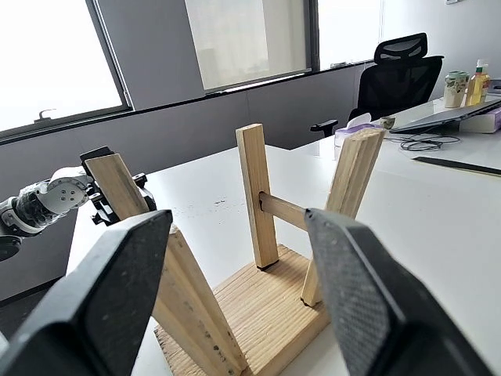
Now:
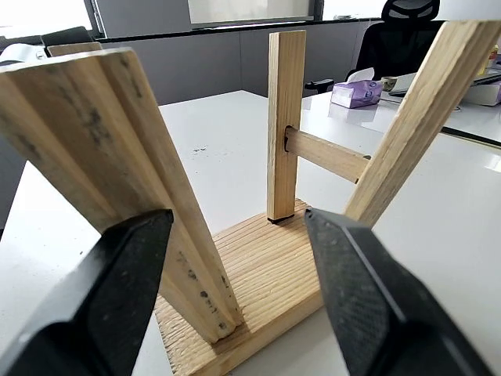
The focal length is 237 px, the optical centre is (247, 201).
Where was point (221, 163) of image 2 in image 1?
[241, 213]
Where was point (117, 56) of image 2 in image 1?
moved
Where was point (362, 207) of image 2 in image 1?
hidden
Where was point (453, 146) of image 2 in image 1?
[454, 179]
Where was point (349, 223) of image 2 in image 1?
on the gripper
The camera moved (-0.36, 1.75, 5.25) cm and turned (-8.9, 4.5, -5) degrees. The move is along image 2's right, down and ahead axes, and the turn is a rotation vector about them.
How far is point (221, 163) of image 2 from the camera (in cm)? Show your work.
In image 1: (241, 213)
Lens distortion: small
Corrected for the turn = (241, 213) rotated by (8.9, -4.5, 5) degrees = (223, 175)
Disparity in y = 175 - 163 = 12 px
Pixels from centre = 175 - 201 = -26 px
Depth = (focal length * move down - pixels from centre * move ahead) / disparity = (237 * 1.75 - (-26) * 5.25) / 12 = (414.75 - (-136.5)) / 12 = 551.25 / 12 = 45.9 cm
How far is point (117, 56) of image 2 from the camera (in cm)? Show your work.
In image 1: it moved, so can't triangulate
Depth: about 6.9 cm
